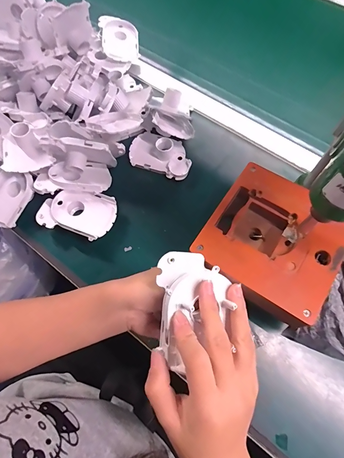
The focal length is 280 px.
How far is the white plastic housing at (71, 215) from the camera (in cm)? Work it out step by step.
Edge pixels: (44, 202), (113, 223)
Physical size ~ 10.4 cm
Size in the image = sqrt((113 - 44)**2 + (223 - 202)**2) = 72 px
Depth = focal length * physical size / size in the image = 280 * 10.4 / 72 = 40.4 cm
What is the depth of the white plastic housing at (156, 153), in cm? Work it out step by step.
Edge pixels: (130, 144), (191, 165)
Physical size ~ 10.2 cm
Size in the image = sqrt((191 - 130)**2 + (165 - 144)**2) = 65 px
Depth = focal length * physical size / size in the image = 280 * 10.2 / 65 = 43.9 cm
